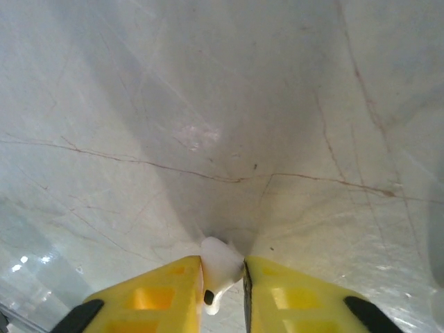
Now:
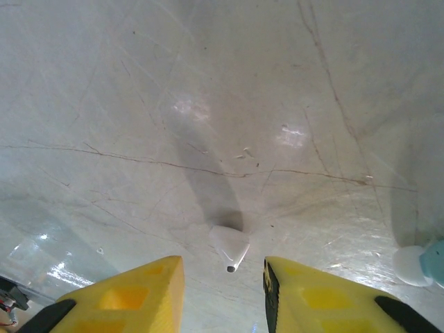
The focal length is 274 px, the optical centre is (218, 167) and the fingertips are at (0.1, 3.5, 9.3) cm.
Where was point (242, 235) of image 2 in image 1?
[234, 258]
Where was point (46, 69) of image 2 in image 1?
[22, 45]
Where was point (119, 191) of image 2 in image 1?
[99, 197]
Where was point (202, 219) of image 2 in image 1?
[189, 236]
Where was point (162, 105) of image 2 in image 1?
[145, 87]
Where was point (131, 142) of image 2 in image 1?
[111, 136]
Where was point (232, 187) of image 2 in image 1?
[224, 195]
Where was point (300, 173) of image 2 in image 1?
[308, 179]
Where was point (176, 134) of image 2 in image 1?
[160, 126]
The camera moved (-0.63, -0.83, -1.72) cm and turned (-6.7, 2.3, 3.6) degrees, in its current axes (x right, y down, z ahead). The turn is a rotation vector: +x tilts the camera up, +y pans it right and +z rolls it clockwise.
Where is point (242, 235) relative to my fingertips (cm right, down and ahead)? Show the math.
Same point in image 1: (234, 258)
Lens distortion: small
Without the rotation = (234, 258) rotated by (6.7, -2.3, -3.6) degrees = (227, 223)
Parallax in x = 227 - 242 = -15 px
Pixels from centre = 227 - 218 = 9 px
Depth = (focal length × move right - pixels from centre × move ahead) / parallax = (274 × (-0.63) - 9 × (-1.72)) / (-15) = (-172.62 - (-15.48)) / (-15) = -157.14 / (-15) = 10.5 cm
Right of the camera = (x - centre x) × depth / focal length = (242 - 218) × 10.5 / 274 = 0.9 cm
Down from the camera = (y - centre y) × depth / focal length = (235 - 167) × 10.5 / 274 = 2.6 cm
Offset = (right, down, depth) - fingertips = (0.9, 2.6, 10.5) - (0.1, 3.5, 9.3) = (0.8, -0.9, 1.2) cm
Between the fingers? maybe
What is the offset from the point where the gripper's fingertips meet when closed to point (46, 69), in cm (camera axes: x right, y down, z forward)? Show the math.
Same point in image 1: (22, 45)
Lens distortion: small
Without the rotation = (22, 45) rotated by (6.7, -2.3, -3.6) degrees = (-17, 14)
Parallax in x = -17 - 46 = -63 px
Pixels from centre = -17 - 218 = -235 px
Depth = (focal length × move right - pixels from centre × move ahead) / parallax = (274 × (-0.63) - (-235) × (-1.72)) / (-63) = (-172.62 - 404.2) / (-63) = -576.82 / (-63) = 9.2 cm
Right of the camera = (x - centre x) × depth / focal length = (46 - 218) × 9.2 / 274 = -5.8 cm
Down from the camera = (y - centre y) × depth / focal length = (69 - 167) × 9.2 / 274 = -3.3 cm
Offset = (right, down, depth) - fingertips = (-5.8, -3.3, 9.2) - (0.1, 3.5, 9.3) = (-5.9, -6.8, -0.1) cm
Between the fingers? no
